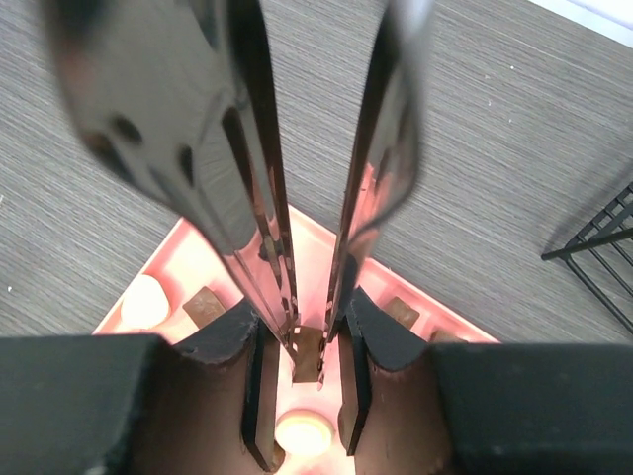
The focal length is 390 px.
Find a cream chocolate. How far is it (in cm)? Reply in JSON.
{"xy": [304, 433], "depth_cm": 24.3}
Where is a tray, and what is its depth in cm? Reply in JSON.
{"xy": [179, 259], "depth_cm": 27.5}
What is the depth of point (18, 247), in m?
0.280
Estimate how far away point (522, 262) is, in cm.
27.9
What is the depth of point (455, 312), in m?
0.271
